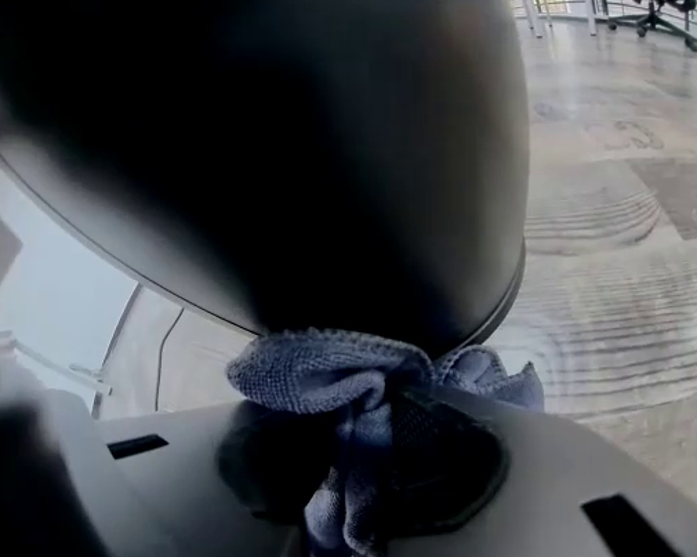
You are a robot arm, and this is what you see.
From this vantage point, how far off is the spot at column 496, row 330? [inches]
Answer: 4.0 inches
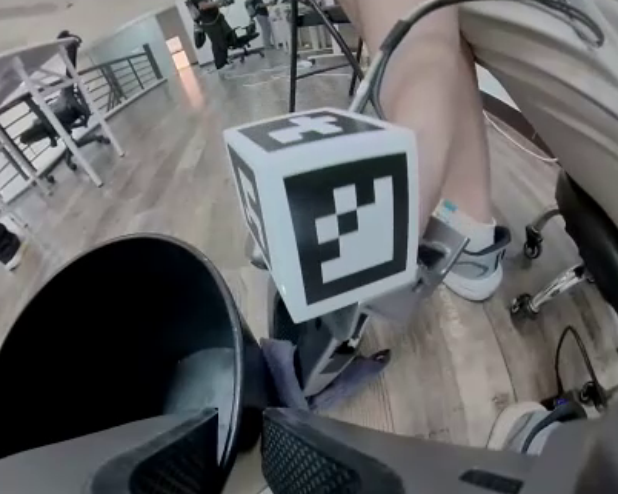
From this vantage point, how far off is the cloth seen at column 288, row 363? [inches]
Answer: 6.3 inches
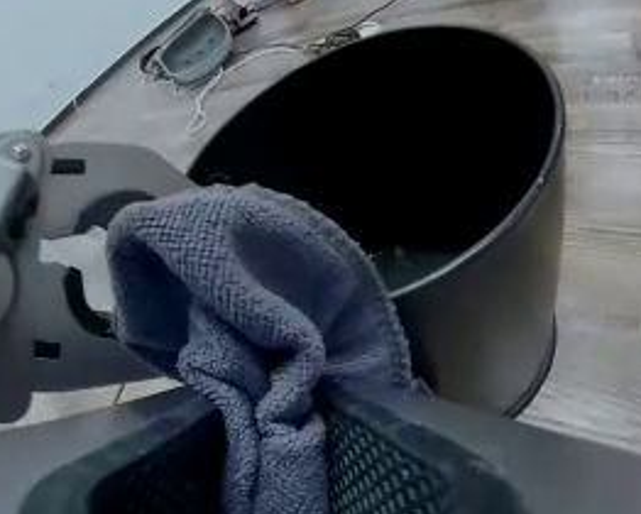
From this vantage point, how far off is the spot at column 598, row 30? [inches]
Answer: 18.6 inches
